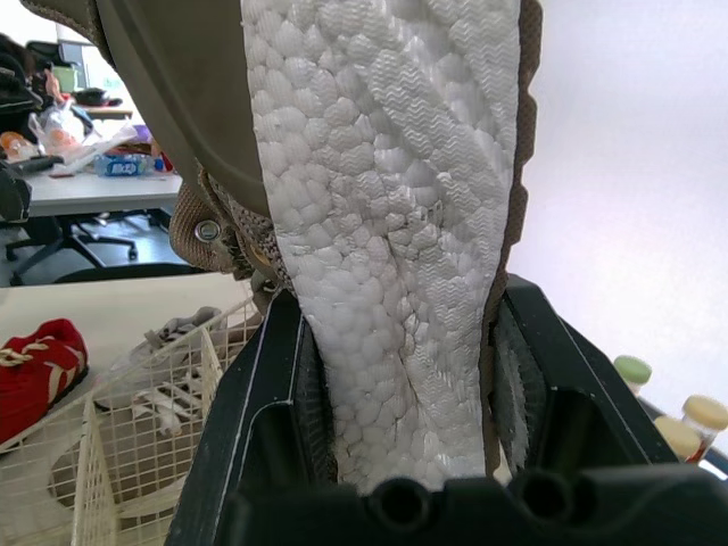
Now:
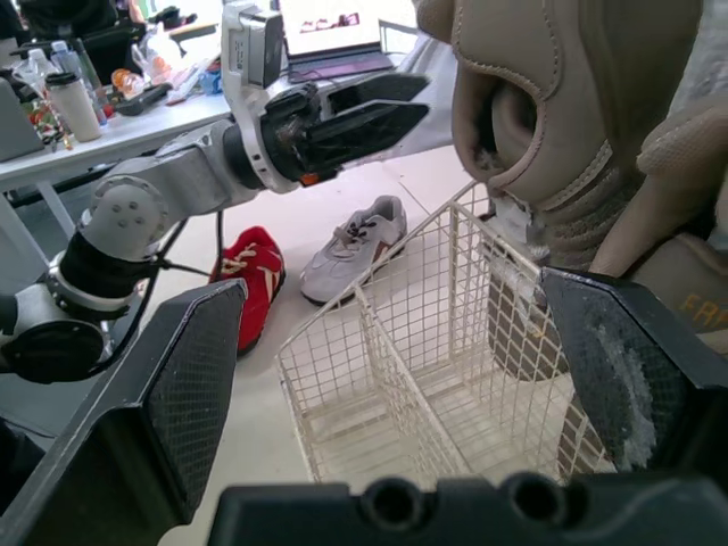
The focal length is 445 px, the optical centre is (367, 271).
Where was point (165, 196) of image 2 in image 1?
out of view
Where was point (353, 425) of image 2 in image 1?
out of view
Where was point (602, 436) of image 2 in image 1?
on the gripper
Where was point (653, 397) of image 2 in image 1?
on the gripper
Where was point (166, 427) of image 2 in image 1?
on the gripper
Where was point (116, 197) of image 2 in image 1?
out of view
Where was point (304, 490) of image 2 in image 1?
on the gripper
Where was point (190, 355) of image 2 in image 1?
on the gripper
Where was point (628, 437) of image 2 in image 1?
on the gripper
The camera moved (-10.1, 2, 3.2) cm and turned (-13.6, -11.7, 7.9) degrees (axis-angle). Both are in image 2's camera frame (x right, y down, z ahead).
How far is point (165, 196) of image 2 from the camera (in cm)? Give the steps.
In image 1: out of view, so can't triangulate
Estimated depth ~ 30.4 cm
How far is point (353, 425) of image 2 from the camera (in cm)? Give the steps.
In image 1: out of view, so can't triangulate
Estimated depth ~ 36.5 cm
